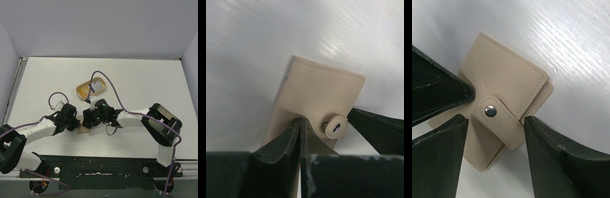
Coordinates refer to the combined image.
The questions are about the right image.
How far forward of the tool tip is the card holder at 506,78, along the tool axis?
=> 32 millimeters.
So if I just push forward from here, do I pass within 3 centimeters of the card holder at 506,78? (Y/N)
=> Y.
